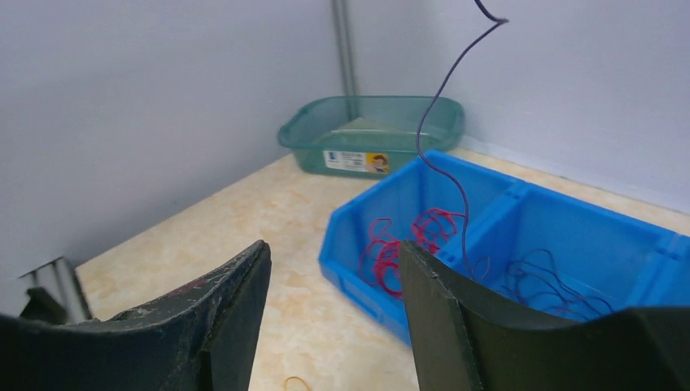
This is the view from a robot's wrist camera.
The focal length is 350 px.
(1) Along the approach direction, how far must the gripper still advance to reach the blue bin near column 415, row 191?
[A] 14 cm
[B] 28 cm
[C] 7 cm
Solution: B
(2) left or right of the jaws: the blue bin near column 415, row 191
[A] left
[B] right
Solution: B
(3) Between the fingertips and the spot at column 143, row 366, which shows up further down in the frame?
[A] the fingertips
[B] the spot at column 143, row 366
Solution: B
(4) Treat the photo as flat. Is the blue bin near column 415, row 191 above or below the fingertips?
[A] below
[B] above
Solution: B
